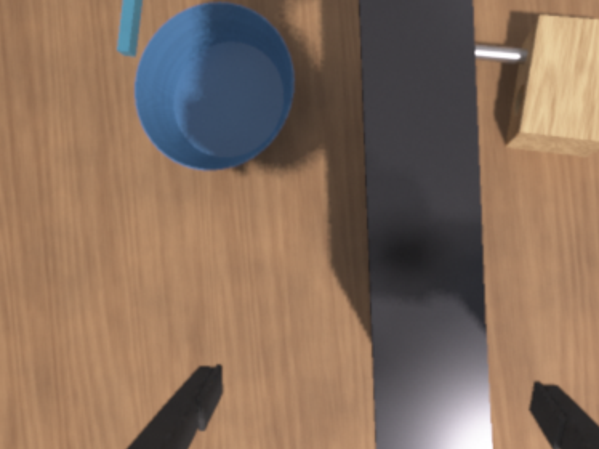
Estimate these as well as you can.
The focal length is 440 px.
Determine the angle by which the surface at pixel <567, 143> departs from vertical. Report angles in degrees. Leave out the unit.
2

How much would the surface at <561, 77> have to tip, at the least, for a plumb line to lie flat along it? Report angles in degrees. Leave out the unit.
90

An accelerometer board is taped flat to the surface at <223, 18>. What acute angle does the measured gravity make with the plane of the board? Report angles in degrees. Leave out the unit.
27

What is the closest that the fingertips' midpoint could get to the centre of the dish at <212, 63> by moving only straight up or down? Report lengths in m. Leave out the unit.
0.196

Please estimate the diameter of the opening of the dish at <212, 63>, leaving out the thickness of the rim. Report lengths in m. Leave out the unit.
0.112

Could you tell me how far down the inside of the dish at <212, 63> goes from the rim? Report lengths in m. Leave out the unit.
0.026

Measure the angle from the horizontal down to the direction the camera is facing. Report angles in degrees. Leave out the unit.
76

